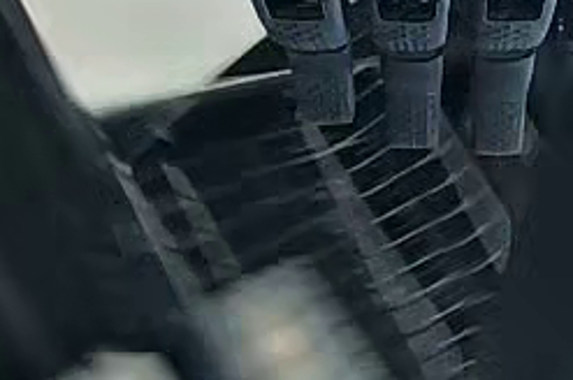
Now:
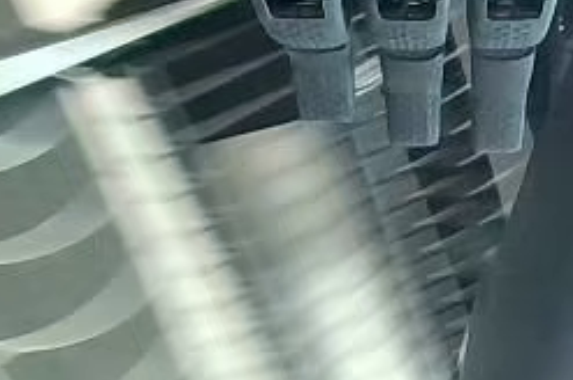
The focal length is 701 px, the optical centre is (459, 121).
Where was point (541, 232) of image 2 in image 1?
on the gripper
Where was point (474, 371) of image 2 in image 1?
on the gripper
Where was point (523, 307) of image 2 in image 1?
on the gripper
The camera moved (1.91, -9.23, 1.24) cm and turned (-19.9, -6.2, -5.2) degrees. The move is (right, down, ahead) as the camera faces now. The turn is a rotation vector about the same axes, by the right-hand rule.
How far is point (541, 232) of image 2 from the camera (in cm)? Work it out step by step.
In image 1: it moves with the camera, so can't triangulate
Depth by eye ≈ 6.6 cm
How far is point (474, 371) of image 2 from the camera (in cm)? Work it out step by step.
In image 1: it moves with the camera, so can't triangulate
Depth by eye ≈ 7.6 cm
